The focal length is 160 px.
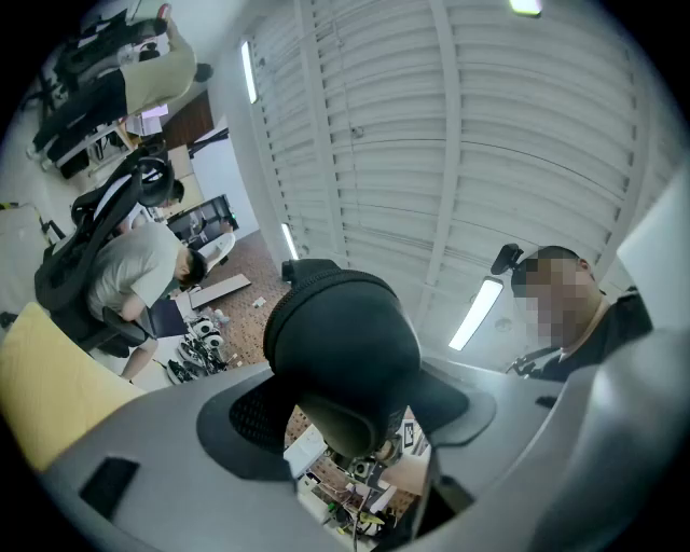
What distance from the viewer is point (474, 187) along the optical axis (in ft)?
3.862

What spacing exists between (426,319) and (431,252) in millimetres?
1228

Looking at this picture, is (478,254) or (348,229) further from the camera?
(348,229)

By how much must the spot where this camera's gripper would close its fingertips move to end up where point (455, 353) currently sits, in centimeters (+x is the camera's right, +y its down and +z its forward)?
(190.5, 129.7, 234.2)

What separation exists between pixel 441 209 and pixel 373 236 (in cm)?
101.5

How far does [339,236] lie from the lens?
2609 mm

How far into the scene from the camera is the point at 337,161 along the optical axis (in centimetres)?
190.6

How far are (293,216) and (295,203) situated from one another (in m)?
0.348

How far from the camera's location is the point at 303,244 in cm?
359.3

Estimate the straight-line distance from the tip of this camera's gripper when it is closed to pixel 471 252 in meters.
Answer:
1.996

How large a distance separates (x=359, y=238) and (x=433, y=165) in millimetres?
1445

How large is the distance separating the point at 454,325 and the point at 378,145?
2645mm

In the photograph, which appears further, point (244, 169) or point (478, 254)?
point (244, 169)

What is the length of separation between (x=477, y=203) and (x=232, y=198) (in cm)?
907.9

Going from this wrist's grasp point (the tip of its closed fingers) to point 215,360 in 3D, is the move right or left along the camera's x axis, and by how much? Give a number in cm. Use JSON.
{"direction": "left", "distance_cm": 248.8}

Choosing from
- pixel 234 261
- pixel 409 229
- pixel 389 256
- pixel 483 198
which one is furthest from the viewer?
pixel 234 261

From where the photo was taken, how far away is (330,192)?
214.4cm

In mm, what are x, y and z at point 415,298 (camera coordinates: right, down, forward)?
(1054, 320, 2438)

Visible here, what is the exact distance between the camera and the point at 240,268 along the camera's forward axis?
16.840 feet

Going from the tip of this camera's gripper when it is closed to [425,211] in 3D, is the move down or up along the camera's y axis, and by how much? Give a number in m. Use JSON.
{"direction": "up", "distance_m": 0.787}

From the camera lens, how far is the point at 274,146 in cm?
237.1

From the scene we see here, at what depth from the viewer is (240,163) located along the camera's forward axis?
8.911 feet

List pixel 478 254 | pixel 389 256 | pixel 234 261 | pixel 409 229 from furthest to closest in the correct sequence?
pixel 234 261
pixel 389 256
pixel 409 229
pixel 478 254

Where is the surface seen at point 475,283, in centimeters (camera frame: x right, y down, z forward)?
(153.7, 6.3, 166.9)

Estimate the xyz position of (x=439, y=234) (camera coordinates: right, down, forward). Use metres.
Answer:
(0.998, -0.477, 1.622)

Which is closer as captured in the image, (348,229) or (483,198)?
(483,198)

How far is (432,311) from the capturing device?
92.02 inches
